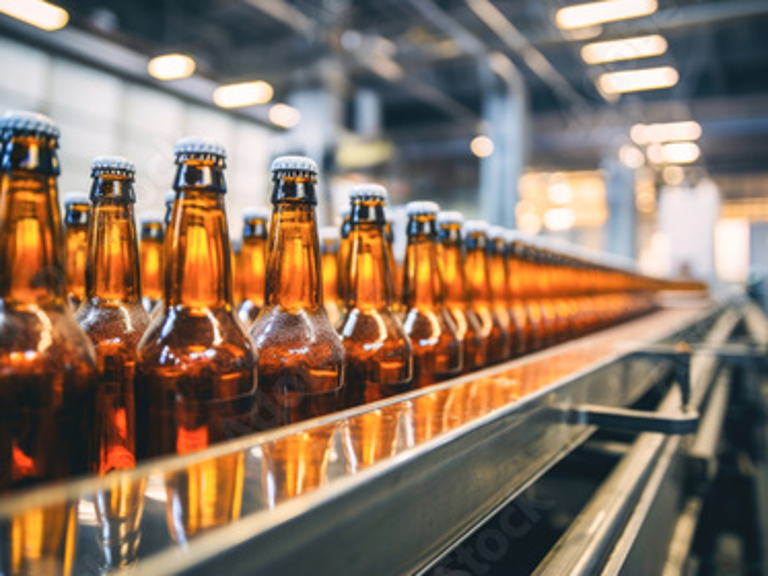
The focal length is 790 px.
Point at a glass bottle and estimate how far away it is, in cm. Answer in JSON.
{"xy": [295, 307], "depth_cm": 51.8}
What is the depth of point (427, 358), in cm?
64.5
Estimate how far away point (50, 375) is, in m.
0.398
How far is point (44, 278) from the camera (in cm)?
40.9
